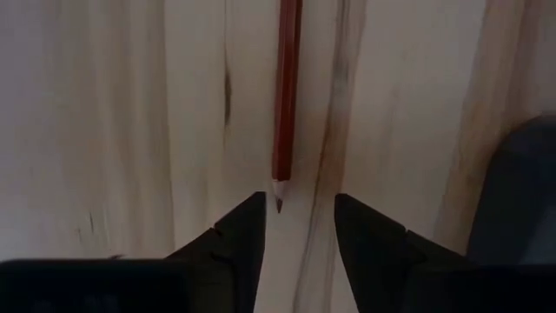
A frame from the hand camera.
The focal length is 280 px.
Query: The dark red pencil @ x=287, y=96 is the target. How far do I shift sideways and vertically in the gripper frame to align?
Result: It's 0.7 cm left and 4.2 cm up in the gripper's frame.
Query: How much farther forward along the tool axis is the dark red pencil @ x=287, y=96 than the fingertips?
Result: It's 0.8 cm.
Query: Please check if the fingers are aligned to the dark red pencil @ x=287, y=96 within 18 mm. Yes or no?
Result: No.
